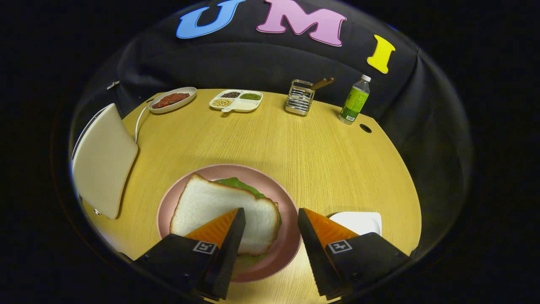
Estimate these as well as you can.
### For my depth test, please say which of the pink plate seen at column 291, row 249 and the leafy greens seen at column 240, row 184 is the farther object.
I think the leafy greens.

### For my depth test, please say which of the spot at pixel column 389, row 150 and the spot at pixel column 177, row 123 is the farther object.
I think the spot at pixel column 389, row 150.

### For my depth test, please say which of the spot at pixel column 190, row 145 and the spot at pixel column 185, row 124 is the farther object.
I think the spot at pixel column 185, row 124.

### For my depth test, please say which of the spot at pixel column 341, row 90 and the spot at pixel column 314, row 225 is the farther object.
I think the spot at pixel column 341, row 90.

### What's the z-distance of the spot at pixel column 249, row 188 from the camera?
Roughly 0.195 metres.

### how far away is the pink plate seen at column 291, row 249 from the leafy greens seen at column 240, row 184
Roughly 0.125 metres.

